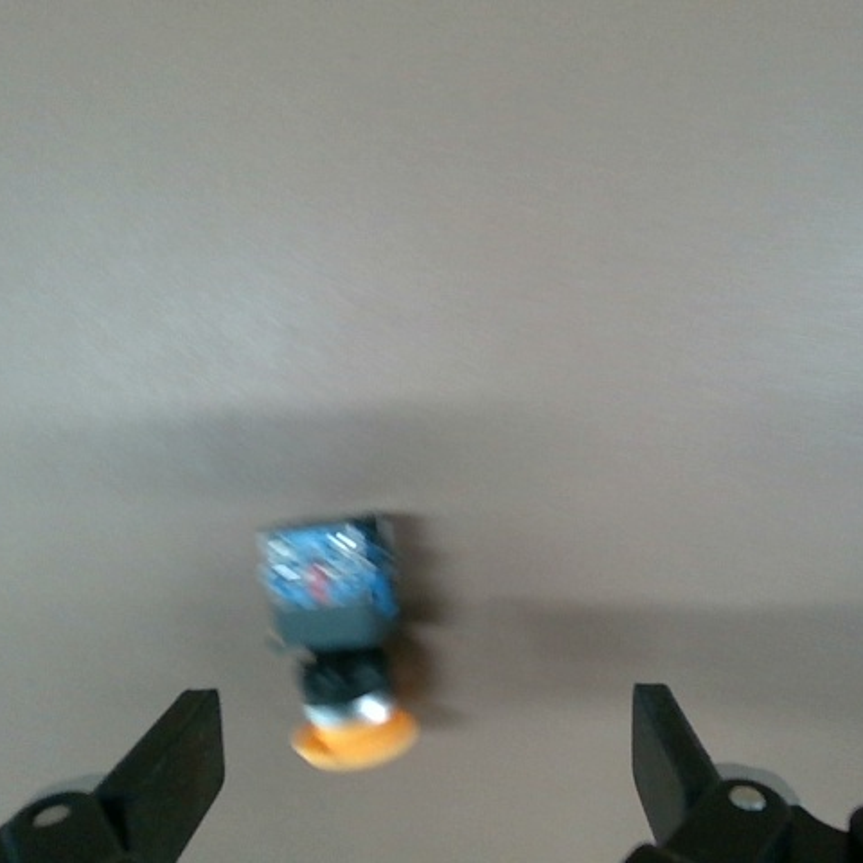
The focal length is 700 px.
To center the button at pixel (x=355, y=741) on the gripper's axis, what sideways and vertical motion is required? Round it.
To line the gripper up with the button at pixel (x=355, y=741) in its own frame, it should move 3 centimetres left and 4 centimetres down.

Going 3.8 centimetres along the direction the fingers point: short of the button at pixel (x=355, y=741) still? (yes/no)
yes

